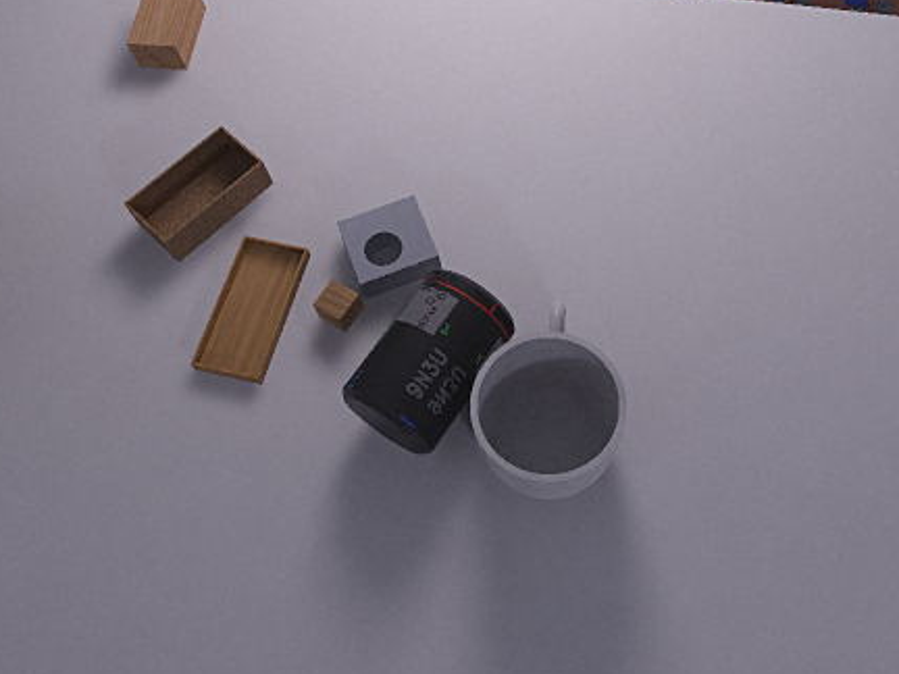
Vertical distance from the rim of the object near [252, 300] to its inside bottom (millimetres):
10
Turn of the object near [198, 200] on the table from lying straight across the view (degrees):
46
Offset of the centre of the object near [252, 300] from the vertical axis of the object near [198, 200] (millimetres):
105
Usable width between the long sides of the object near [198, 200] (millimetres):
46
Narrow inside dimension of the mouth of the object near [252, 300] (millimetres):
48
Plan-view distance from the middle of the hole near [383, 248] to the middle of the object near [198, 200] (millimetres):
157
